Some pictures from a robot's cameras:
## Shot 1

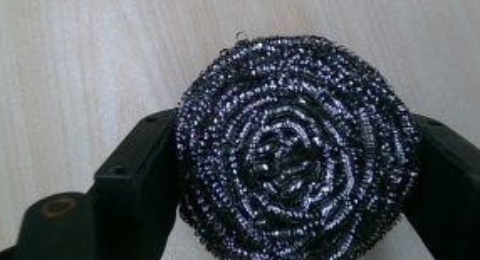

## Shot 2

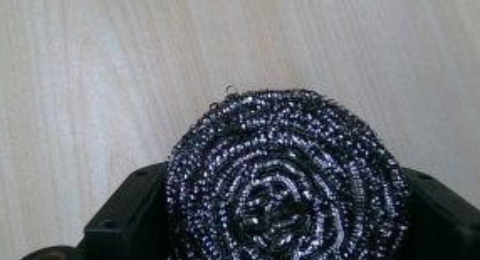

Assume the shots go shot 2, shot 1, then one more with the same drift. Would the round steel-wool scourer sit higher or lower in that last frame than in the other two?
higher
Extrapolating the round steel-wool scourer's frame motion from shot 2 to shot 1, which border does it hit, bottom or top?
top
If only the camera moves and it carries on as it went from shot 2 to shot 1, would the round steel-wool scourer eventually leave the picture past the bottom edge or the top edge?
the top edge
